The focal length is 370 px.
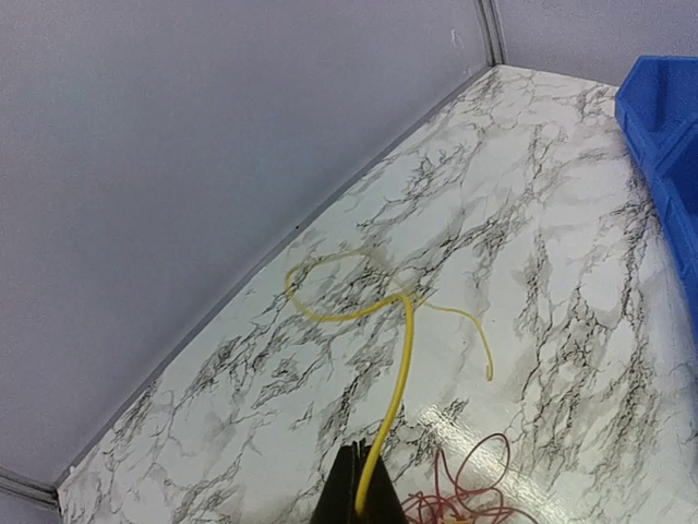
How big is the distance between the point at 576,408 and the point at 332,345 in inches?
9.56

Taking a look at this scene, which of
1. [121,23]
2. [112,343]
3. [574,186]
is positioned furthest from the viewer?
[112,343]

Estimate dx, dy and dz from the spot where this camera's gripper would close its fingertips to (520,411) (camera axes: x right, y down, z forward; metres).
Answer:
(0.133, 0.062, 0.172)

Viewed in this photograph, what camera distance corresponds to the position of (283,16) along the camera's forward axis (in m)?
0.382

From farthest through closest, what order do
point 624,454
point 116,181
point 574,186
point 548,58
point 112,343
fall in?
point 548,58, point 112,343, point 574,186, point 116,181, point 624,454

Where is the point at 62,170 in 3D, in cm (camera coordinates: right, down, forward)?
(-31.8, -10.7, 30.2)

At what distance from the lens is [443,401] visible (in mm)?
296

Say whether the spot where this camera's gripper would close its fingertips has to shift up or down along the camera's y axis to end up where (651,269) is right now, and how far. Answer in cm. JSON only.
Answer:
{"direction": "up", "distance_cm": 5.4}

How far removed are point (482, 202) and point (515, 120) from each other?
0.600 feet

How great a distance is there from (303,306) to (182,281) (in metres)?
0.176

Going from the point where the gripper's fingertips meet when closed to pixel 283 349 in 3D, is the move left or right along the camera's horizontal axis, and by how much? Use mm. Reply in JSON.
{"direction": "left", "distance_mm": 82}

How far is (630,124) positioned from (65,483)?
936mm

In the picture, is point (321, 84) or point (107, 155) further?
point (321, 84)

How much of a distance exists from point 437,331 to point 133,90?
408mm

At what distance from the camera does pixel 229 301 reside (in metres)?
0.481

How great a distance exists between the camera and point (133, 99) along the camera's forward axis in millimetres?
323

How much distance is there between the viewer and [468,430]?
0.272m

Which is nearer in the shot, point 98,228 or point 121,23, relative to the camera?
point 121,23

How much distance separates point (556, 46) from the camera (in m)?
0.530

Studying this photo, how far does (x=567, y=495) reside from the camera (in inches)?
8.20

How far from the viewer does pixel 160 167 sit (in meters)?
0.378

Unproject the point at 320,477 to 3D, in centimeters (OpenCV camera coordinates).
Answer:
(-3.2, 18.5, 29.3)

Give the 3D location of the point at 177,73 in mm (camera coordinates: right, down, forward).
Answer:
(-201, -220, 341)

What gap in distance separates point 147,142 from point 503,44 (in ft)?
2.221

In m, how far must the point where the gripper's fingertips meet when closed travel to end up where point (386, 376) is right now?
0.245

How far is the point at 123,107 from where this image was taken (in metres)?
0.320

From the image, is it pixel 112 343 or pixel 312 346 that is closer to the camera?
pixel 312 346
